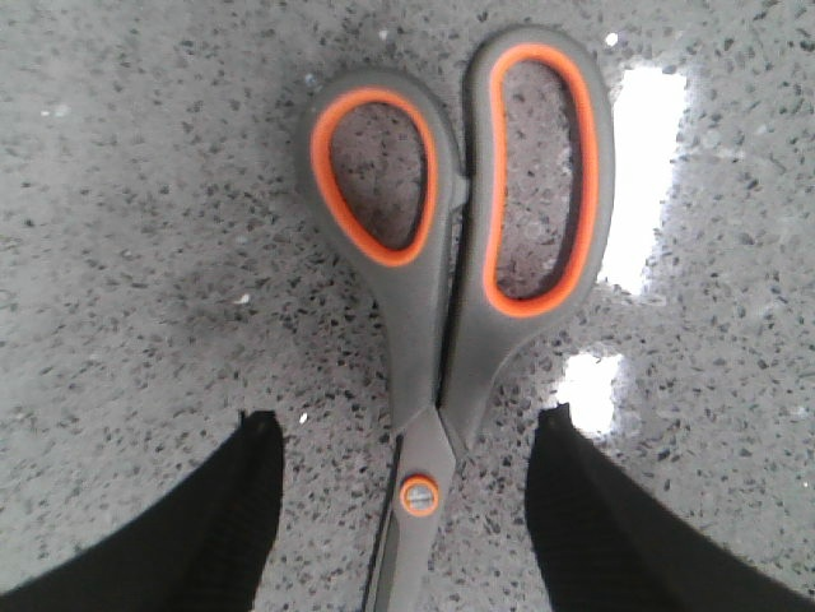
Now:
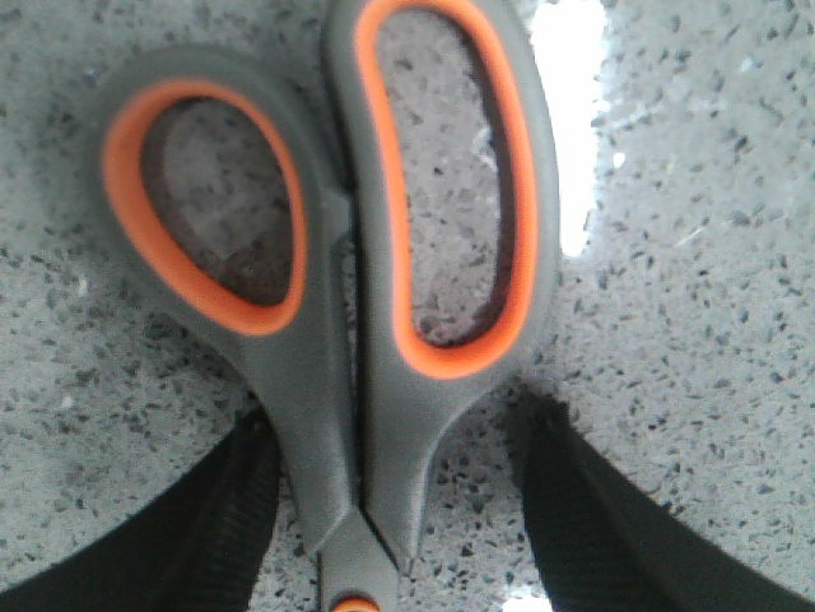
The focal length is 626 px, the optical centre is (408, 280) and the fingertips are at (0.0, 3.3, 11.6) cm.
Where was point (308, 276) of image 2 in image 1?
[430, 230]
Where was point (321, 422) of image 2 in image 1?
[419, 338]
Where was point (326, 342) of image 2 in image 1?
[432, 281]
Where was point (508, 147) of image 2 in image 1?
[583, 162]
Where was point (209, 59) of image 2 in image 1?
[393, 77]
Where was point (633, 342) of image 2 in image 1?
[655, 319]
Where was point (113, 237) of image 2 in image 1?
[304, 186]
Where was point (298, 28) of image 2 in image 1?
[452, 65]
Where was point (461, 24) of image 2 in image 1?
[562, 75]
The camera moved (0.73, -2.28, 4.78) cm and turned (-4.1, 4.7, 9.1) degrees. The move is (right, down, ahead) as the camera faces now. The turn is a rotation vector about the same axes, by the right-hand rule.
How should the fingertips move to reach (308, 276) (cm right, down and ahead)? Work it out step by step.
Match in image 1: (430, 230)
Lens distortion: small
Corrected for the turn = (430, 230) rotated by (4.1, -4.7, -9.1) degrees = (367, 186)
Parallax in y = 186 - 276 = -90 px
Pixels from centre = 186 - 280 = -94 px
Depth = (focal length * move down - pixels from centre * move ahead) / parallax = (626 * (-2.28) - (-94) * 4.78) / (-90) = (-1427.28 - (-449.32)) / (-90) = -977.96 / (-90) = 10.9 cm
Right of the camera = (x - centre x) * depth / focal length = (308 - 408) * 10.9 / 626 = -1.7 cm
Down from the camera = (y - centre y) * depth / focal length = (276 - 280) * 10.9 / 626 = -0.1 cm
Offset = (right, down, depth) - fingertips = (-1.7, -0.1, 10.9) - (0.0, 3.3, 11.6) = (-1.7, -3.4, -0.7) cm
If I closed now, would that point be between the fingertips? no
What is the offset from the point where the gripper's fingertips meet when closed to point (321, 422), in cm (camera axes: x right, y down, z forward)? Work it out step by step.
Match in image 1: (419, 338)
Lens distortion: small
Corrected for the turn = (419, 338) rotated by (4.1, -4.7, -9.1) degrees = (373, 295)
Parallax in y = 295 - 422 = -127 px
Pixels from centre = 295 - 280 = 15 px
Depth = (focal length * move down - pixels from centre * move ahead) / parallax = (626 * (-2.28) - 15 * 4.78) / (-127) = (-1427.28 - 71.7) / (-127) = -1498.98 / (-127) = 11.8 cm
Right of the camera = (x - centre x) * depth / focal length = (321 - 408) * 11.8 / 626 = -1.6 cm
Down from the camera = (y - centre y) * depth / focal length = (422 - 280) * 11.8 / 626 = 2.7 cm
Offset = (right, down, depth) - fingertips = (-1.6, 2.7, 11.8) - (0.0, 3.3, 11.6) = (-1.6, -0.6, 0.2) cm
If I closed now, would that point be between the fingertips? yes
